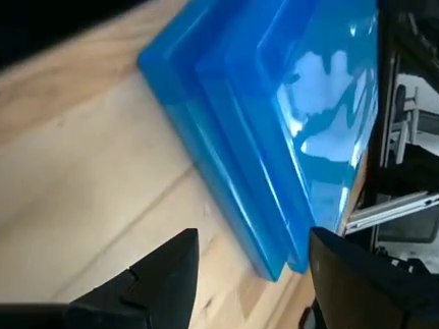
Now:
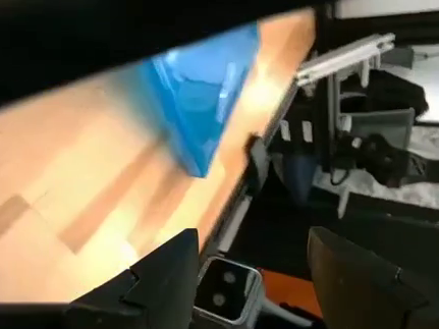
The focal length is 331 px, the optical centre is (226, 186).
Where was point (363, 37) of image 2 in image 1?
[411, 189]
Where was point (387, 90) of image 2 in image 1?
[422, 167]
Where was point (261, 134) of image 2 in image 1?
[312, 301]
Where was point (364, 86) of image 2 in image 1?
[399, 162]
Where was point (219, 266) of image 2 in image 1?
out of view
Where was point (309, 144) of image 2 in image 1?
hidden
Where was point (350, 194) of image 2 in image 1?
hidden
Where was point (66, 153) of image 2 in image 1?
out of view
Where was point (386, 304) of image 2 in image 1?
on the gripper
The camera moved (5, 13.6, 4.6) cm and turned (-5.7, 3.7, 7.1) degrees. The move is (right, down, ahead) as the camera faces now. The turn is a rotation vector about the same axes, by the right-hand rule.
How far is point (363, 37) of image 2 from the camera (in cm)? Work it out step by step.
Same point in image 1: (411, 189)
Lens distortion: small
Corrected for the turn = (411, 189) rotated by (5.7, -3.7, -7.1) degrees = (382, 135)
Shift in y = 135 - 37 = 98 px
Pixels from centre = 135 - 186 = -51 px
Depth = (focal length * move down - pixels from centre * move ahead) / shift = (331 * 13.6 - (-51) * 4.6) / 98 = (4501.6 - (-234.6)) / 98 = 4736.2 / 98 = 48.3 cm
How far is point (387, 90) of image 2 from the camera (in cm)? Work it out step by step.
Same point in image 1: (422, 167)
Lens distortion: small
Corrected for the turn = (422, 167) rotated by (5.7, -3.7, -7.1) degrees = (391, 113)
Shift in y = 113 - 90 = 23 px
Pixels from centre = 113 - 186 = -73 px
Depth = (focal length * move down - pixels from centre * move ahead) / shift = (331 * 13.6 - (-73) * 4.6) / 23 = (4501.6 - (-335.8)) / 23 = 4837.4 / 23 = 210.3 cm
